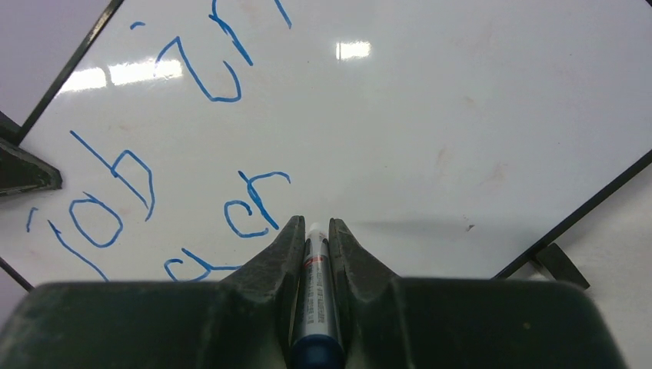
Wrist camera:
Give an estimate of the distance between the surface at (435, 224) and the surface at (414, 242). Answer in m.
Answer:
0.018 m.
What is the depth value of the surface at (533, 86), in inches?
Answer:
7.3 in.
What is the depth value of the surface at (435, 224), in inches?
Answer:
8.1 in.
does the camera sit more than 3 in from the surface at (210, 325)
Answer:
Nope.
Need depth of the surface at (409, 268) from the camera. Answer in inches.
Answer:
8.3 in.
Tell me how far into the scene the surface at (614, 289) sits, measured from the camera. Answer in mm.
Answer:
191 mm.
